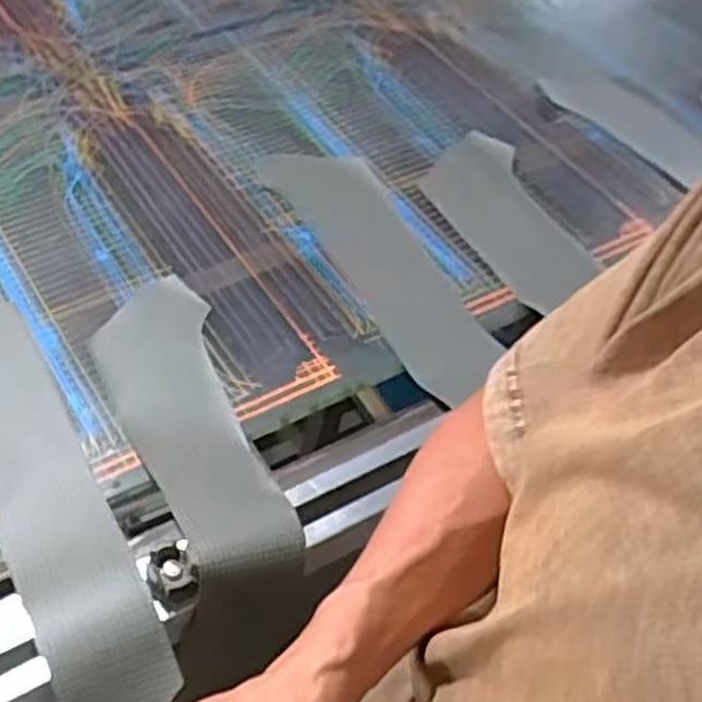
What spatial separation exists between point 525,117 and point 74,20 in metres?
0.54

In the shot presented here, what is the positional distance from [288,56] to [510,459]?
0.71 meters

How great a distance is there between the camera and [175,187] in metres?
0.83

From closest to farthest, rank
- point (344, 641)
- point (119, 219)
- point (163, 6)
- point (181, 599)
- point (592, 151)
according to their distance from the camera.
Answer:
point (344, 641)
point (181, 599)
point (119, 219)
point (592, 151)
point (163, 6)

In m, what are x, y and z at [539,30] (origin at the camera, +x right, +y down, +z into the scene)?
(0.209, -0.370, 1.050)

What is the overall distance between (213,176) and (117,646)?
1.677 ft

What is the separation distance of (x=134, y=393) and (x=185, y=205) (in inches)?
9.29

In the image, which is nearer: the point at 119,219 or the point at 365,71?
the point at 119,219

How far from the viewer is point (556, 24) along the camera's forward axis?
106.4 cm

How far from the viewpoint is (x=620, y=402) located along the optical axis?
295 mm

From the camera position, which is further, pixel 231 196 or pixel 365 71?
pixel 365 71

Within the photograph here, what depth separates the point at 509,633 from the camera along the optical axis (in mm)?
291

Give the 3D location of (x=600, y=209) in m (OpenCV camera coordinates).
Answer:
(0.235, -0.134, 0.872)

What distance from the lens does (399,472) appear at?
0.62 metres

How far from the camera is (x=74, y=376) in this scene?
0.66m

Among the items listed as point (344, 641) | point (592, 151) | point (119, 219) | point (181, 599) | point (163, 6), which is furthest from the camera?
point (163, 6)

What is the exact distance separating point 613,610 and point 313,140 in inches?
28.44

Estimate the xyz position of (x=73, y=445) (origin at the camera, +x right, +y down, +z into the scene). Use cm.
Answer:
(-22.5, 7.6, 61.9)

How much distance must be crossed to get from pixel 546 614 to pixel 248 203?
0.63 m

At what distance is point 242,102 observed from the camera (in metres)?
0.92

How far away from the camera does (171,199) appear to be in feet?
2.68

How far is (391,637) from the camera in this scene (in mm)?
371

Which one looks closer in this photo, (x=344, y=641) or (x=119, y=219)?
(x=344, y=641)
